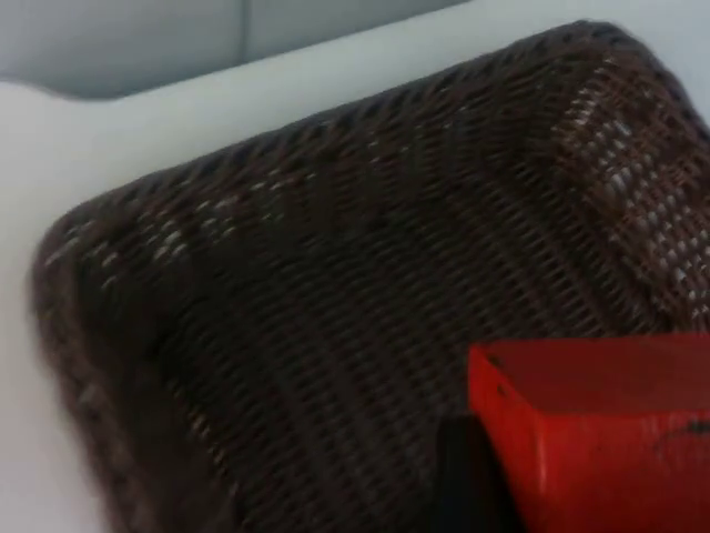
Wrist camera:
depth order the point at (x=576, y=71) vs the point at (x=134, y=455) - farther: The point at (x=576, y=71).
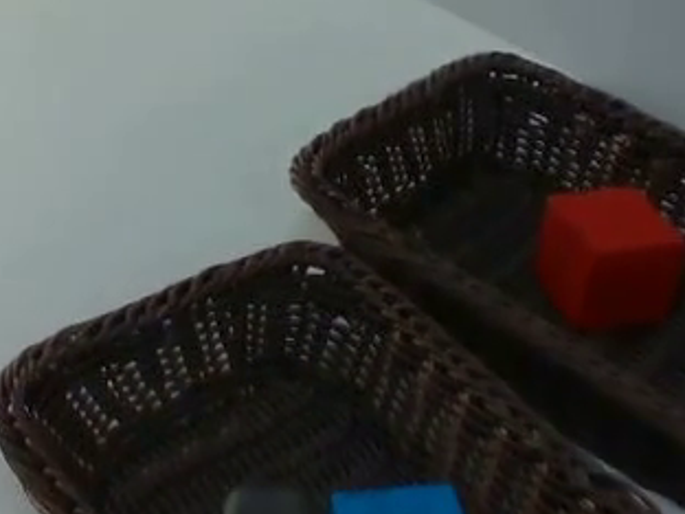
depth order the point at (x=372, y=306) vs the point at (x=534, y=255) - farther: The point at (x=534, y=255).
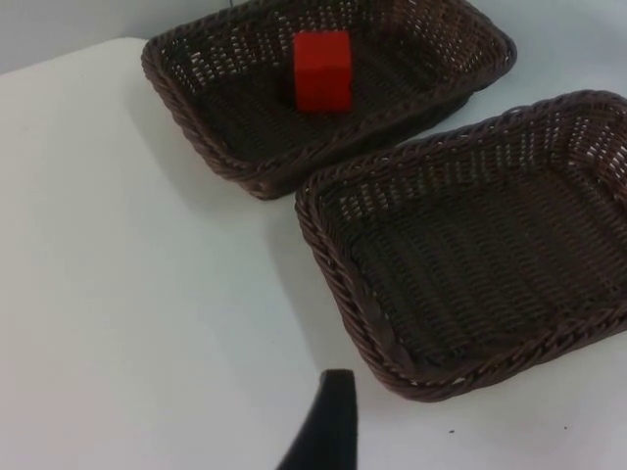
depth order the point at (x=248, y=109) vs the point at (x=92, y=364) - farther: The point at (x=248, y=109).
